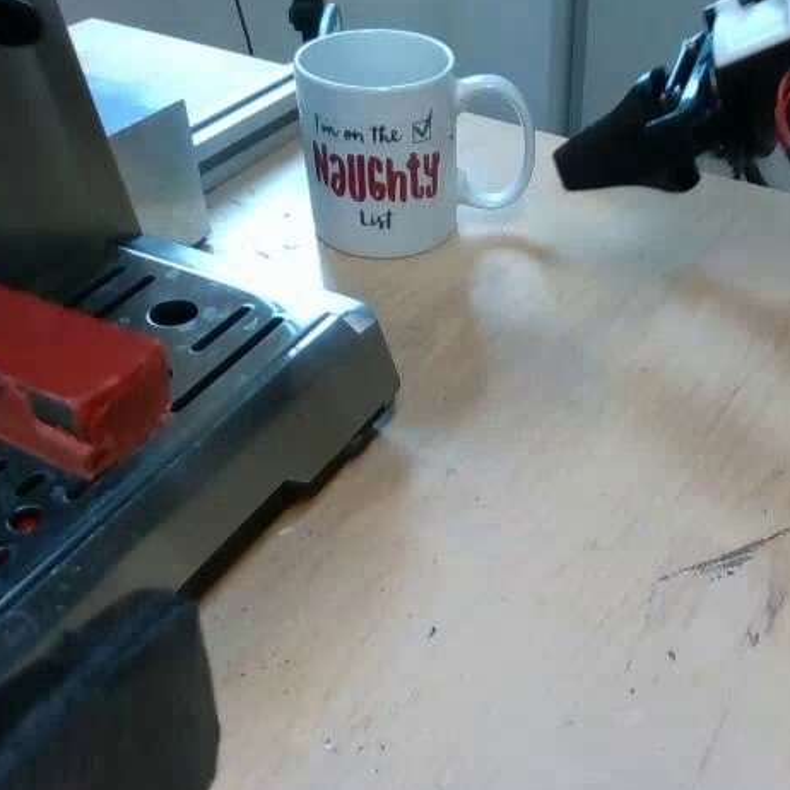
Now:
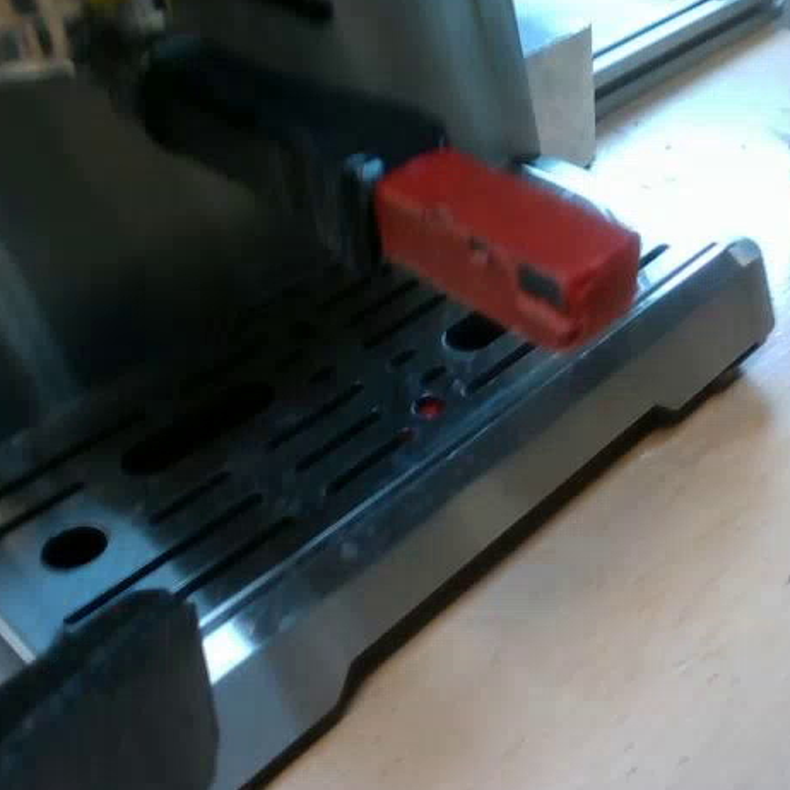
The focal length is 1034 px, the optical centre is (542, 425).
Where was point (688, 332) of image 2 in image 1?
[308, 405]
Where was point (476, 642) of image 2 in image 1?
hidden
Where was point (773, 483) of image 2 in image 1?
[411, 540]
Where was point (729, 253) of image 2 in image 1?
[343, 322]
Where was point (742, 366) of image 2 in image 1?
[374, 429]
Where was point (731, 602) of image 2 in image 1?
[376, 667]
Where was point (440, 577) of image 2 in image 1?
hidden
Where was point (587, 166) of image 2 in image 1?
[200, 241]
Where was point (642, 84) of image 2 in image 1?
[253, 154]
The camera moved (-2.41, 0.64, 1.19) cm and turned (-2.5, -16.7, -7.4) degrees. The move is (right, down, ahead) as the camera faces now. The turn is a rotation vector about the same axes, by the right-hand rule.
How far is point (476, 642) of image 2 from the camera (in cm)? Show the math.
Match in image 1: hidden, so can't triangulate
Depth ≈ 34.3 cm
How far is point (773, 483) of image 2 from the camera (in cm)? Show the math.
Match in image 1: (411, 540)
Lens distortion: small
Corrected for the turn = (411, 540) rotated by (2.5, 16.7, 7.4) degrees = (703, 496)
Disparity in x = 703 - 773 = -70 px
Pixels from centre = 703 - 542 = 161 px
Depth = (focal length * move right - pixels from centre * move ahead) / disparity = (1034 * (-2.41) - 161 * 1.19) / (-70) = (-2491.94 - 191.59) / (-70) = -2683.53 / (-70) = 38.3 cm
